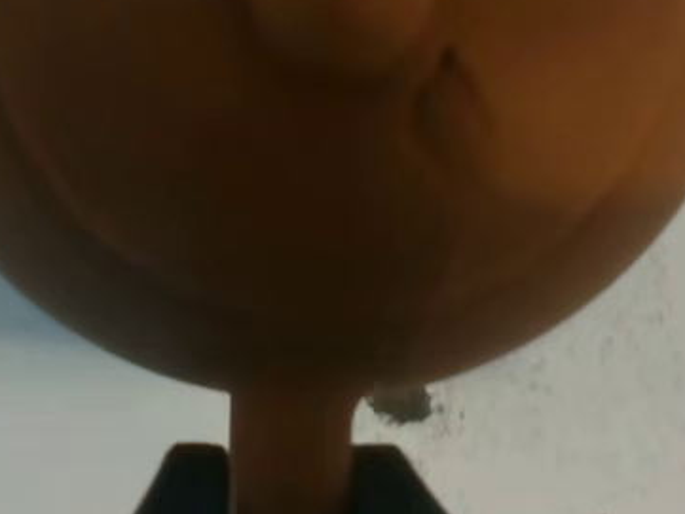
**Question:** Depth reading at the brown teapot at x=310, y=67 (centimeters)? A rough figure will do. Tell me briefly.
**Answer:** 10 centimeters.

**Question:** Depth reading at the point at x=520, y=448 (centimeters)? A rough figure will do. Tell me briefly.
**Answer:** 18 centimeters.

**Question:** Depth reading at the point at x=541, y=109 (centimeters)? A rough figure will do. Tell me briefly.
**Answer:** 10 centimeters.

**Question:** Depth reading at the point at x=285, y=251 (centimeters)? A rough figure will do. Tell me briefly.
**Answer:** 10 centimeters.

